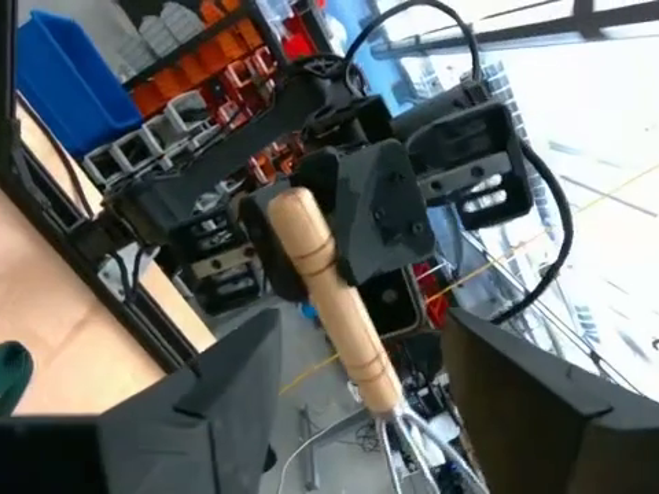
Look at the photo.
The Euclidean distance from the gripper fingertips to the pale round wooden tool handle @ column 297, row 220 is 5.4 centimeters.
